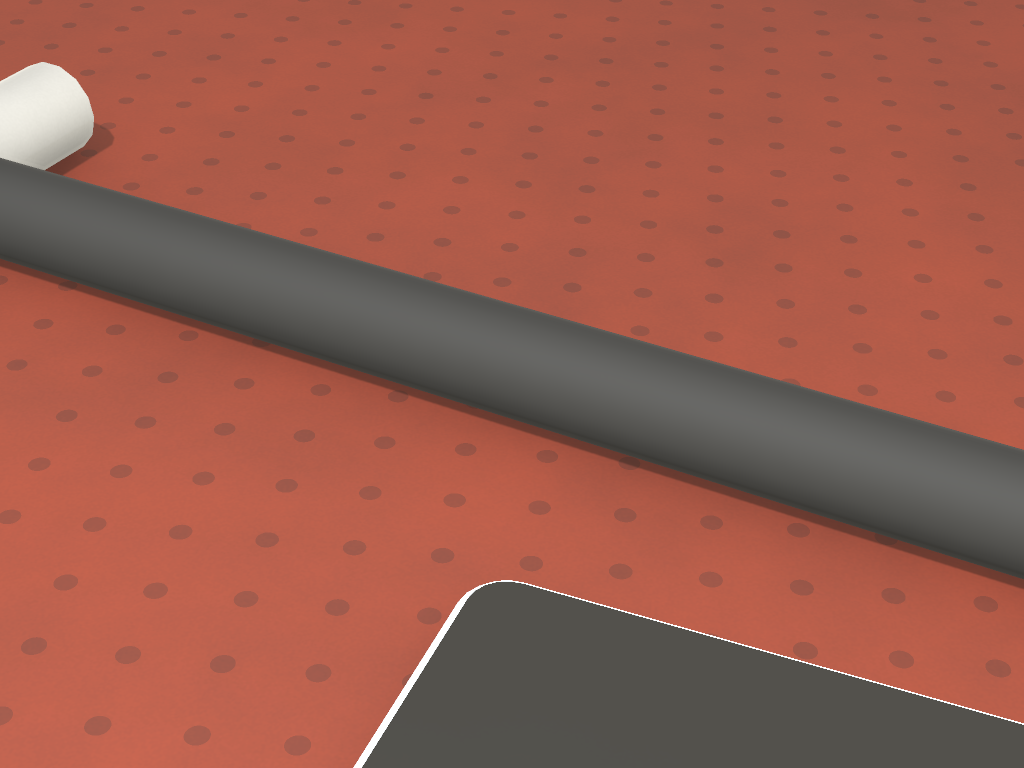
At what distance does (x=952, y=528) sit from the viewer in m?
0.325

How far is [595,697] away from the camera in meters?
0.293

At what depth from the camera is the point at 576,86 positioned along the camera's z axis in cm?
52.7

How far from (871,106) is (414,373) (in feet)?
0.719

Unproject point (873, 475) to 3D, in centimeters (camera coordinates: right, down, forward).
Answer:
(7.2, 1.8, 33.0)

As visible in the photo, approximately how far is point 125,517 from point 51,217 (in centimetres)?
9.7

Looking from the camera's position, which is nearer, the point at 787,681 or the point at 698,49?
the point at 787,681

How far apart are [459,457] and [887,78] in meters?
0.249

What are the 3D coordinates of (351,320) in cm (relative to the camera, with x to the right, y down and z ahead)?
(-3.6, -1.4, 37.3)

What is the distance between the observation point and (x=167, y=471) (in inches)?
14.06

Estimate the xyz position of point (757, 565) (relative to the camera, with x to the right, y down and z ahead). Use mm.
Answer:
(50, 37, 336)

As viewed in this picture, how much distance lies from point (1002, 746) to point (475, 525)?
0.115 meters

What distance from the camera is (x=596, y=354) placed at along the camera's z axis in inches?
13.95

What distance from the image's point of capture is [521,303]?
418 millimetres

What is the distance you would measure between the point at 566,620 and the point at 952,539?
0.081 metres

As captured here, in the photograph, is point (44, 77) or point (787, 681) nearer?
point (787, 681)

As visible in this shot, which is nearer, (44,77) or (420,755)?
(420,755)

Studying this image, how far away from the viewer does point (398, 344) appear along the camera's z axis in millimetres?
369

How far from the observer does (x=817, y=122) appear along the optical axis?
51.0cm

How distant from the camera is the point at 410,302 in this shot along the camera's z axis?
1.215ft

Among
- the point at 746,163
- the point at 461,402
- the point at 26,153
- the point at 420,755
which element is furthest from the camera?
the point at 746,163

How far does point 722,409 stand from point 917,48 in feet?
0.871

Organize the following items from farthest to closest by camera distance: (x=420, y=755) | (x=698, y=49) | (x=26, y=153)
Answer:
(x=698, y=49)
(x=26, y=153)
(x=420, y=755)
